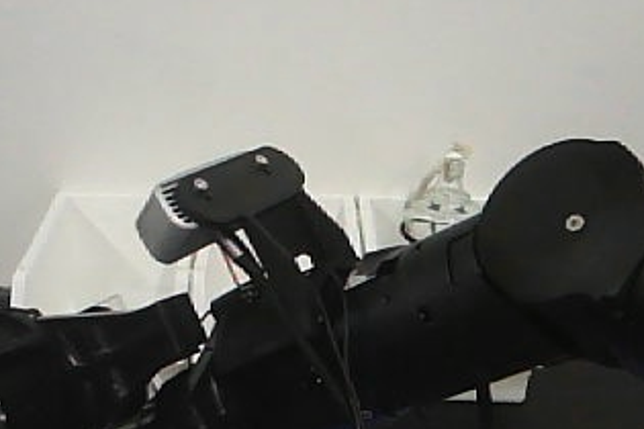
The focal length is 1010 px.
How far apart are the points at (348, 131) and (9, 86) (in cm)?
34.4
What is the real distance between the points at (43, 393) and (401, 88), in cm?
70.7
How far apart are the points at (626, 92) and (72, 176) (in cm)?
56.9
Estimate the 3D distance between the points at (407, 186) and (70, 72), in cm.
36.2
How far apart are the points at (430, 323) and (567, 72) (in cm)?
72.1
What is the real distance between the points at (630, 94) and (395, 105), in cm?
23.6
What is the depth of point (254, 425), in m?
0.385
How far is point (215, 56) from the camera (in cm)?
99.2
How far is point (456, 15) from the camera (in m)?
0.973
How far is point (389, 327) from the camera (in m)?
0.348
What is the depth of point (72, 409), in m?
0.368
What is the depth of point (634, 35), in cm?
98.8
